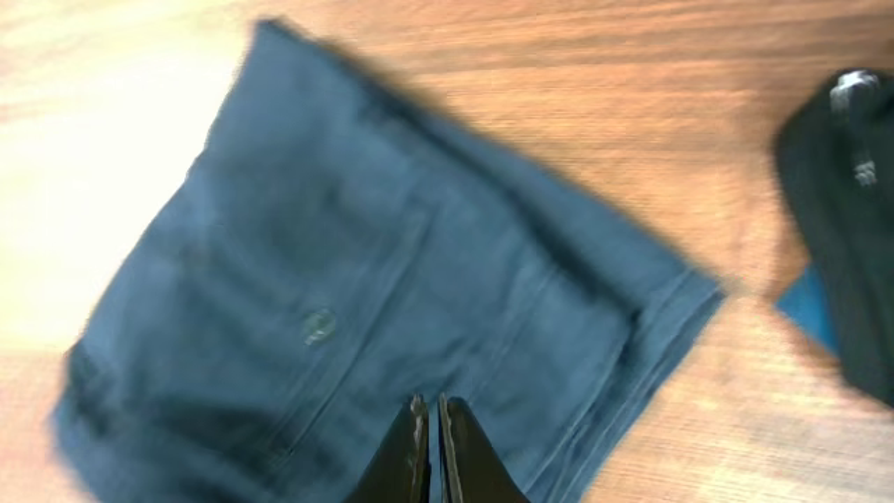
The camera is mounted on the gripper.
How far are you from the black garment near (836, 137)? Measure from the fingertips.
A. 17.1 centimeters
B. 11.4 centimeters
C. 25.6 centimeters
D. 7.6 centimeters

A

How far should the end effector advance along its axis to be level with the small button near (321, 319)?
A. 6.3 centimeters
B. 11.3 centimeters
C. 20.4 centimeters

B

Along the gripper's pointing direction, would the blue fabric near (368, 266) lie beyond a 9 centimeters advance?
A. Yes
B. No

A

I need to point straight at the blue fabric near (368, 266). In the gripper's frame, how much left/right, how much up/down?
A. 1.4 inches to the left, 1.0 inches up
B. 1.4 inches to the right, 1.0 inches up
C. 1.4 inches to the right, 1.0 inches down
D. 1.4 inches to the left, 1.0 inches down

D

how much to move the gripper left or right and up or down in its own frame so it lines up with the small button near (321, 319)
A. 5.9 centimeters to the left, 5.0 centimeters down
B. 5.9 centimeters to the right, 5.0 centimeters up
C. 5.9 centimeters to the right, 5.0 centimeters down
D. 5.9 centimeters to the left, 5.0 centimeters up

A

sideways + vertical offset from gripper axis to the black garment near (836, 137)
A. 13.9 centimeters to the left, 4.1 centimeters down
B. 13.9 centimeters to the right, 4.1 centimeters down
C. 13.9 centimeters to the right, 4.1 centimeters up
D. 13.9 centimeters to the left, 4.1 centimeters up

C

